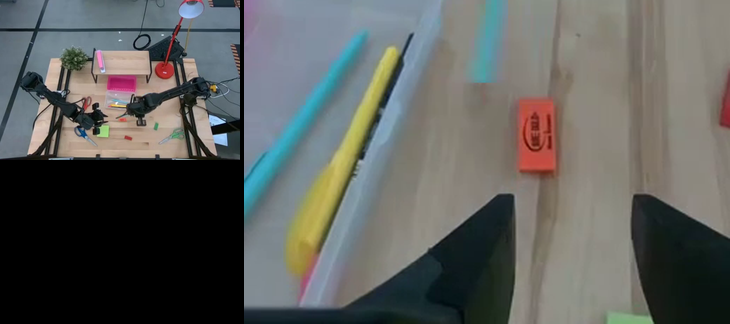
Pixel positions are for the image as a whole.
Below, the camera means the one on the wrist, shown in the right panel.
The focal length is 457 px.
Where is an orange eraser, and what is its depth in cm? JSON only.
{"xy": [534, 136], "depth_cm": 24.3}
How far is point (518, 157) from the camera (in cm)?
23.6
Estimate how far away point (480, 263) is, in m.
0.072
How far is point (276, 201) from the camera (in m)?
0.227
